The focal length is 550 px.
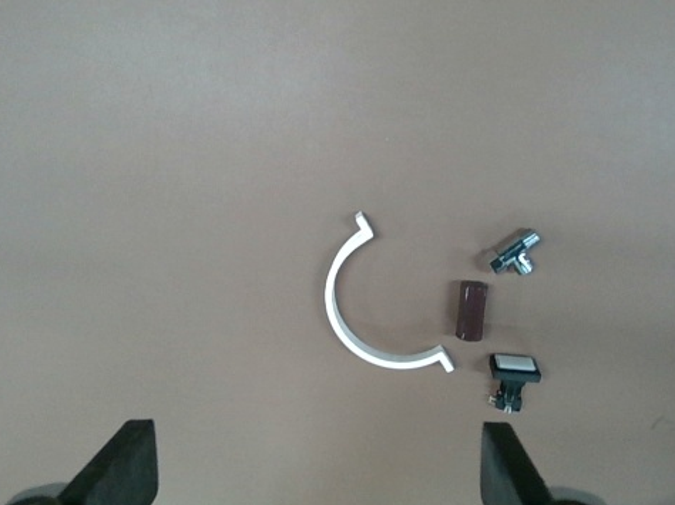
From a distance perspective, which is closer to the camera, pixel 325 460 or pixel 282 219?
pixel 282 219

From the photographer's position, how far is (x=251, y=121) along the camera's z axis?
59.4 cm

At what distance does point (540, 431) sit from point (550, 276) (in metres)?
0.184

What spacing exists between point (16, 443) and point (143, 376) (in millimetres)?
198

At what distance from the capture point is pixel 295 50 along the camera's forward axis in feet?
1.884

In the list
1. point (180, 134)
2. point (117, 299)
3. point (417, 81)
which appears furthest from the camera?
point (117, 299)

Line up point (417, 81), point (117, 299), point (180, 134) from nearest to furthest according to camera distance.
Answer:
point (417, 81) → point (180, 134) → point (117, 299)

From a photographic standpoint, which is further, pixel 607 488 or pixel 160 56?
pixel 607 488

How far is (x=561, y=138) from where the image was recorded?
56.3 centimetres

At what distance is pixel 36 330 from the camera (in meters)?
0.670

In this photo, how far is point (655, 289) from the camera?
1.916ft

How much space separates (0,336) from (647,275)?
0.751m

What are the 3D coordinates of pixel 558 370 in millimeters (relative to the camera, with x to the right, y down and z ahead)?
(249, 133, 613)

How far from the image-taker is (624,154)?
560 millimetres

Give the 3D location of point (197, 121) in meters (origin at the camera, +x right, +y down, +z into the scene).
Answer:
(-0.152, -0.142, 0.600)

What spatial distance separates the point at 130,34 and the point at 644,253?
23.49 inches

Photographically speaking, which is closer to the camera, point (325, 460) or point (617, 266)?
point (617, 266)

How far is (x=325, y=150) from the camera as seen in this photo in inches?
23.29

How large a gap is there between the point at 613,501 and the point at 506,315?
264 mm

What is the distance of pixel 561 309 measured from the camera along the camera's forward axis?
23.57 inches

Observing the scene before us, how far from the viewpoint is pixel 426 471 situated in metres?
0.655

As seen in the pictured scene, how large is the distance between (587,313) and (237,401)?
0.414 meters

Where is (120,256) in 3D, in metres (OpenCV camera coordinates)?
(-0.250, 0.005, 0.641)
